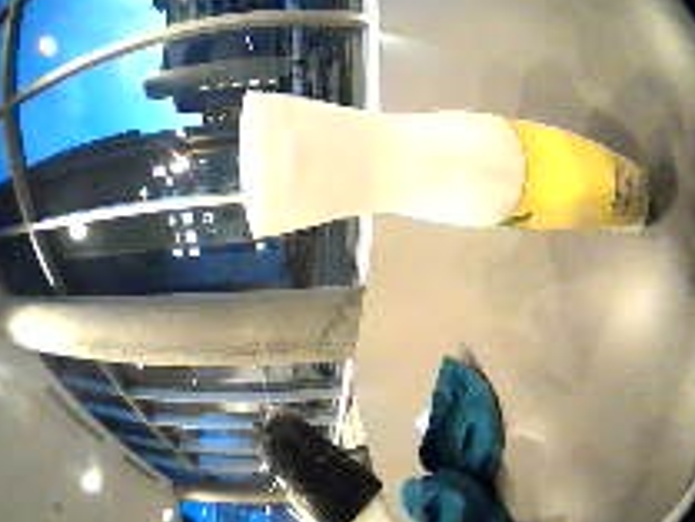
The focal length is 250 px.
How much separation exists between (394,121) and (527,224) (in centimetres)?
7.5

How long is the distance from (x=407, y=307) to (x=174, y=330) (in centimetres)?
172.0

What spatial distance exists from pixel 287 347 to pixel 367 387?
1039 mm

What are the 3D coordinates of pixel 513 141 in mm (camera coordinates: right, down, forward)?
(65, -45, 83)

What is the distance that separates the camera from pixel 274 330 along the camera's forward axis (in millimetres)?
1660

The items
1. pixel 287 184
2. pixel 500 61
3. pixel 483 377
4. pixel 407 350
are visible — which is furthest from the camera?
pixel 407 350

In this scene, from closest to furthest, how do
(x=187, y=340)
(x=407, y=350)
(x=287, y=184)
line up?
(x=287, y=184) → (x=407, y=350) → (x=187, y=340)

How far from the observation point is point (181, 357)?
1536 mm

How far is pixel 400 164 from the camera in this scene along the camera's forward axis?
7.8 cm

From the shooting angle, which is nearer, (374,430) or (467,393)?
(467,393)

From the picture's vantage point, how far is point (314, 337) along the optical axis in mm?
1715

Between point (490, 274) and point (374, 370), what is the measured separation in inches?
21.43

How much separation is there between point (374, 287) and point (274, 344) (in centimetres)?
122.5

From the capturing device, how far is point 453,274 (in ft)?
1.186

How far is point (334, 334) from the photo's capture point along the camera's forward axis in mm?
1743

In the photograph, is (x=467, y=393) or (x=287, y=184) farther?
(x=467, y=393)

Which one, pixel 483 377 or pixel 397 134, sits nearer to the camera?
pixel 397 134

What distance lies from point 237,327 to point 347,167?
1.782m

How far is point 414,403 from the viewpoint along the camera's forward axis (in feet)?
1.573

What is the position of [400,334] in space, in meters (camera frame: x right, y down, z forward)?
(0.120, 0.160, 0.547)

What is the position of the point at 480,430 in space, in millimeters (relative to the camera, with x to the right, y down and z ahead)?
(176, 212, 266)

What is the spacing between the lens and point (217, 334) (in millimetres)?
1571

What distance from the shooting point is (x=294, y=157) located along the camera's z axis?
65mm
